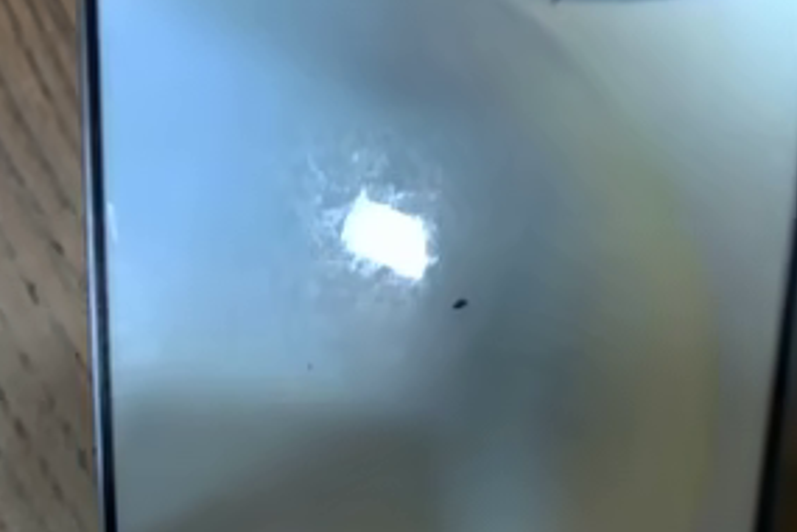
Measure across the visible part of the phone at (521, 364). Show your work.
Real size ≈ 7.7 cm
Edges: (96, 364), (792, 364)
Apparent size = 792 - 96 = 696 px
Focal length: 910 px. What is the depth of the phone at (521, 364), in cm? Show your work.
Depth = focal length × real size / apparent size = 910 × 7.7 / 696 = 10.1 cm
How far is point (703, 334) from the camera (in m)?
0.10
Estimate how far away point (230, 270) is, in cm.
9.8
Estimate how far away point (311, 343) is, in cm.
9.9
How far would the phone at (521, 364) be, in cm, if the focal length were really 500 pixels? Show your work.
Depth = focal length × real size / apparent size = 500 × 7.7 / 696 = 5.5 cm
